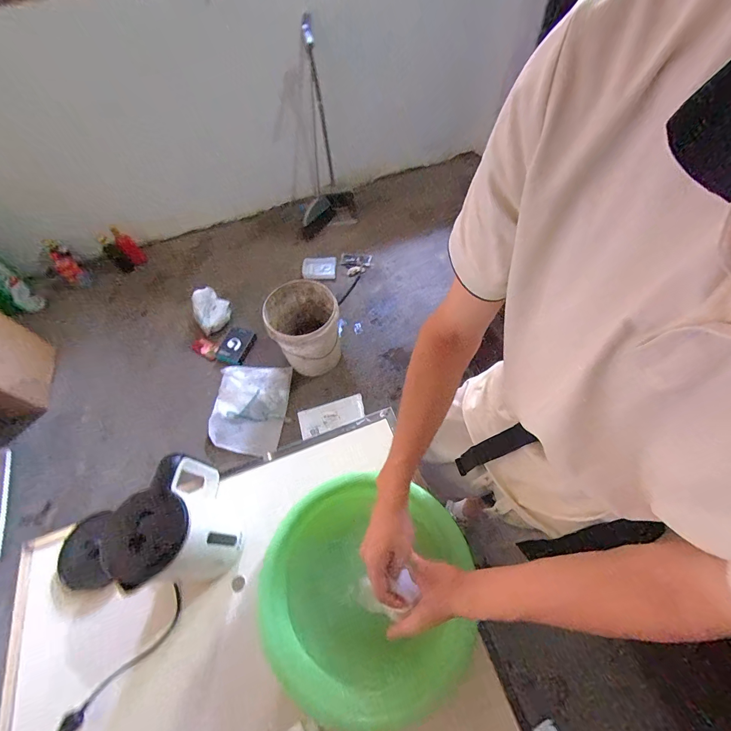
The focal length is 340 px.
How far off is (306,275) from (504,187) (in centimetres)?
130.1

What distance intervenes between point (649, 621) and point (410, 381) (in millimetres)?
311

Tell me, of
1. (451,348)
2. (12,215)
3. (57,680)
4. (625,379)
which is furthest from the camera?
(12,215)

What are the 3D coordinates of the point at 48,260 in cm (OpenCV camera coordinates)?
(-118.2, -39.2, 127.1)

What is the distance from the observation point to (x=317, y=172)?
1.35m

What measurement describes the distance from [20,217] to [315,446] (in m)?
1.33

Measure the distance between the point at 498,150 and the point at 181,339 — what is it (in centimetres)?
134.0

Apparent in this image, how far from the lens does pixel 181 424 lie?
138.9 centimetres

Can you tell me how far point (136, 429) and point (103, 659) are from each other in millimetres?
919

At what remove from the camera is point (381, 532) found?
0.43 meters

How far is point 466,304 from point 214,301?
3.881ft

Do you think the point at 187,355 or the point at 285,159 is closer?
the point at 285,159

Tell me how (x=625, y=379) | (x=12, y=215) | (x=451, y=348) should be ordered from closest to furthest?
1. (x=625, y=379)
2. (x=451, y=348)
3. (x=12, y=215)

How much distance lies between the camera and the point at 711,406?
207 millimetres

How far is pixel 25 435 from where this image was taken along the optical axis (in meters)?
1.16

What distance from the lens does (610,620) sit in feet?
1.05

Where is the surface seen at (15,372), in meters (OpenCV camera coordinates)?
(-1.197, 0.024, 1.163)

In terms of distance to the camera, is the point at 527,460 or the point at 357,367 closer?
the point at 527,460

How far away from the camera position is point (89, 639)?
563 millimetres

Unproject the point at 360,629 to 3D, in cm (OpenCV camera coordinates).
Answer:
(-0.7, 41.7, 53.7)

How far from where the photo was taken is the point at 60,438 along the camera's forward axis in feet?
3.93

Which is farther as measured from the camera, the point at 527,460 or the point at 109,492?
the point at 109,492

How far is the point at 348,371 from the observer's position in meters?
1.35
